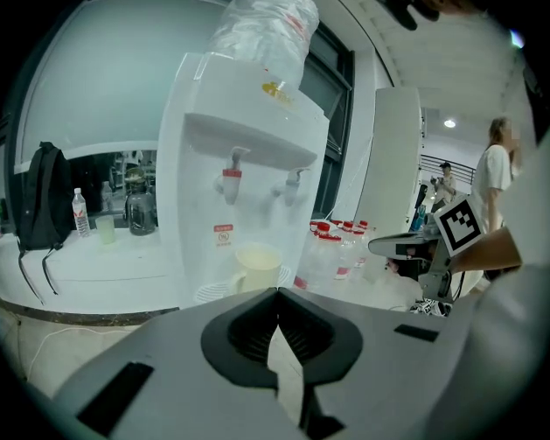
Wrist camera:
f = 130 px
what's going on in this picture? a gripper is facing a white water dispenser with a cream cup under it, with a black backpack and some bottles nearby and people in the background.
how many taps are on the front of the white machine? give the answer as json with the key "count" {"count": 2}
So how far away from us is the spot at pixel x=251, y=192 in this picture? 9.2 inches
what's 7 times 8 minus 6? 7 times 8 minus 6 is 50.
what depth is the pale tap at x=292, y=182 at 8.7 inches
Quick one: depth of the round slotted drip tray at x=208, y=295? 8.3 inches
